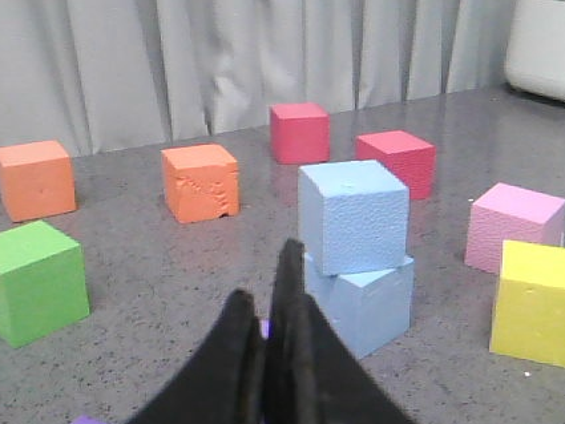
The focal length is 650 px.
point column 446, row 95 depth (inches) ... 44
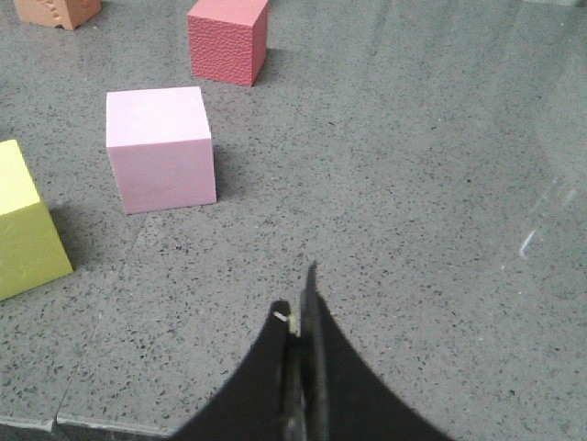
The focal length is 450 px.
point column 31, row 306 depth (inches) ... 10
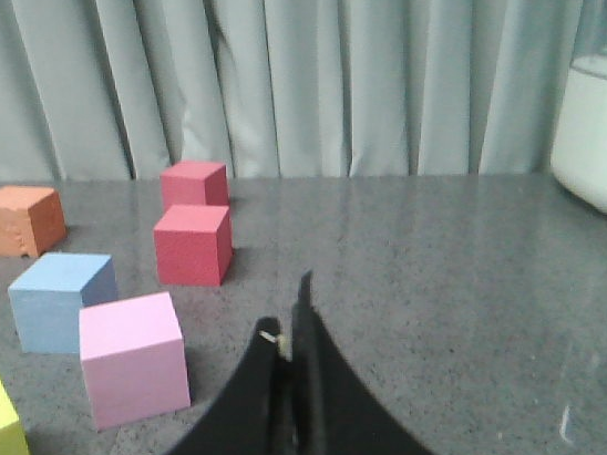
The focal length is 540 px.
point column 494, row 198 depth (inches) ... 29
